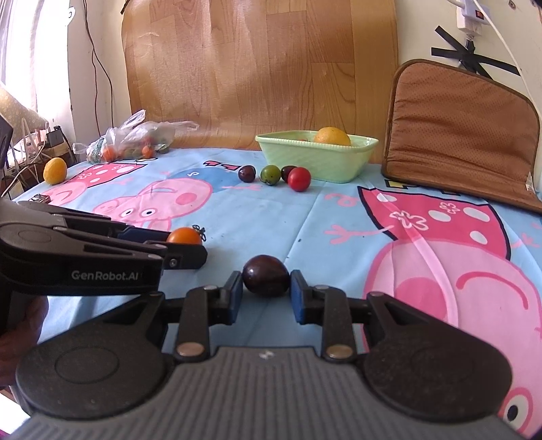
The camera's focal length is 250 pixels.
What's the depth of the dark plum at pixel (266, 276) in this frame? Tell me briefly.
Around 131 mm.
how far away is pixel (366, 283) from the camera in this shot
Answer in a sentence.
I'd say 156 mm.
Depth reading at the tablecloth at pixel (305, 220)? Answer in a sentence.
The camera is 238 mm from the tablecloth at pixel (305, 220).
